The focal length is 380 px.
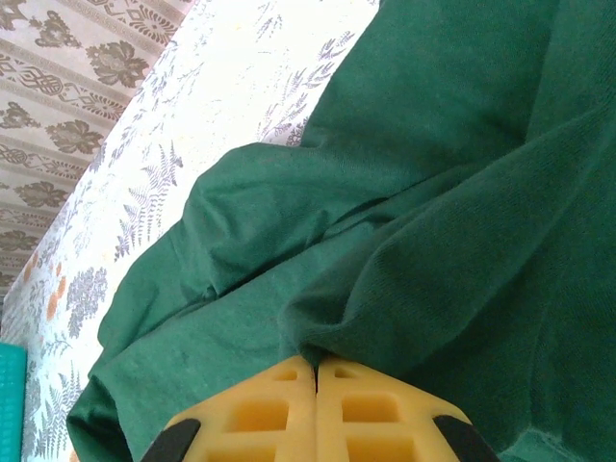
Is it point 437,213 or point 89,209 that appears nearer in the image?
point 437,213

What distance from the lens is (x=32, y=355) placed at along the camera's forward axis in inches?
22.07

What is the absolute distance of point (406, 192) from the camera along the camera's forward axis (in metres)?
0.172

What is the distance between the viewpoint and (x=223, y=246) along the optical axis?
0.228 m

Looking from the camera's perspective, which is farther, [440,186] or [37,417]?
[37,417]

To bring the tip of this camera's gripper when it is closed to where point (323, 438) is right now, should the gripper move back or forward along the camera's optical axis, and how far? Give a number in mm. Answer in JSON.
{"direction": "back", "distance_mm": 36}

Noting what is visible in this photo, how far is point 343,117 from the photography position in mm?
207

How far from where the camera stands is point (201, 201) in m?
0.235

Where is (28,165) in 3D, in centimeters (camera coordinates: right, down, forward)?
(-42.4, -9.9, 55.8)

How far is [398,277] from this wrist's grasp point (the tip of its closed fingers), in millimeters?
32

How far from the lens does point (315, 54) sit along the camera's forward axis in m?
0.266

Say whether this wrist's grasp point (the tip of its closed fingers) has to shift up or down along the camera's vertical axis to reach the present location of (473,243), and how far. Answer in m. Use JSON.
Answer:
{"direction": "up", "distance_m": 0.032}

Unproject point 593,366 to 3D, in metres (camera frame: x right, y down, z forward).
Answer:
(0.088, 0.042, 0.115)

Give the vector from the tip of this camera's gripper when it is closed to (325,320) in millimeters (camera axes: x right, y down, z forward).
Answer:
(3, -11, 9)

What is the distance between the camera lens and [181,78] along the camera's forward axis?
0.401 meters

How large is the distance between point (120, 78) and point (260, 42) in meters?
0.281

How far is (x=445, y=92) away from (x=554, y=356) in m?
0.123

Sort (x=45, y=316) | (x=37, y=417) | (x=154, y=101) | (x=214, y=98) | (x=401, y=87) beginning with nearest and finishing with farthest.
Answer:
1. (x=401, y=87)
2. (x=214, y=98)
3. (x=154, y=101)
4. (x=37, y=417)
5. (x=45, y=316)

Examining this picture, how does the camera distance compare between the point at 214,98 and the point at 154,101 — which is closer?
the point at 214,98

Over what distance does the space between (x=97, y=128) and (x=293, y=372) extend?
0.587 metres

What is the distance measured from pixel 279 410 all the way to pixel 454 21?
0.611 ft

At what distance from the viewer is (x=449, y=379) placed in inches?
4.13

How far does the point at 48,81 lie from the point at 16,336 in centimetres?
44.0

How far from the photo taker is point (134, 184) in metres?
0.429

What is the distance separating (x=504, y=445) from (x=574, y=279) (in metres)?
0.056

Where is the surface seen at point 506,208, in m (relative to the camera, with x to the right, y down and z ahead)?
(0.054, -0.006, 0.103)

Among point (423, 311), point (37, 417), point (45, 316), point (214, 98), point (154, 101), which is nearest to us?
point (423, 311)
